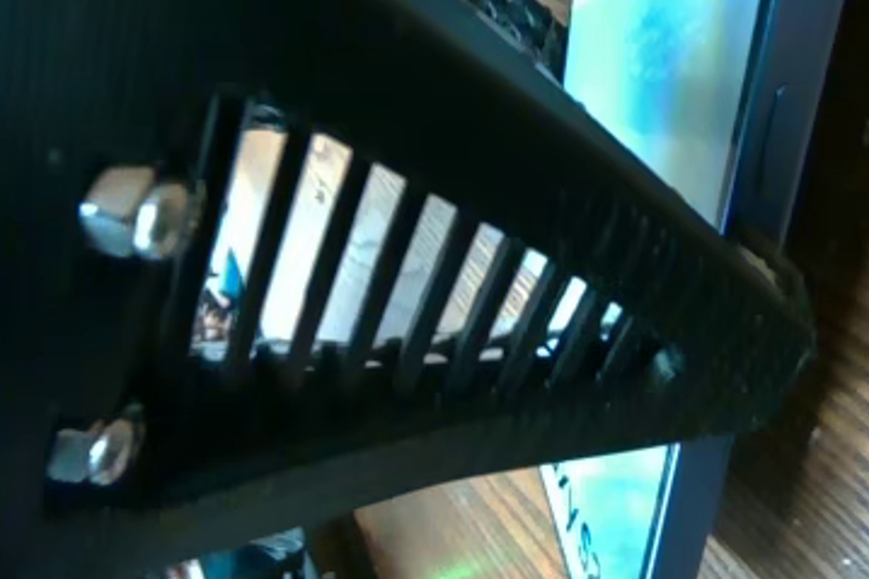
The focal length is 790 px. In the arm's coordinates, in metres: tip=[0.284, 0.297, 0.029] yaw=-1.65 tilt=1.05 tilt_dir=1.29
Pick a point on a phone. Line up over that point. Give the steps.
Phone: at (681, 30)
Where the gripper would land: (804, 440)
Error right in the image ≈ -0.012 m
Error up in the image ≈ 0.058 m
Image right, in the arm's axes = (cos(yaw), sin(yaw)) = (cos(-1.65), sin(-1.65)) = (-0.079, -0.997)
Image up, in the arm's axes = (-sin(yaw), cos(yaw)) = (0.997, -0.079)
Move = error right × image right + error up × image up = -0.012 × (-0.079, -0.997) + 0.058 × (0.997, -0.079) = (0.059, 0.007) m
Goal = tip + move = (0.284, 0.297) + (0.059, 0.007) = (0.343, 0.304) m
Length of the move = √(0.059² + 0.007²) = 0.059 m
Already lined up (within 0.02 m)? 0.059 ≥ 0.02, so no
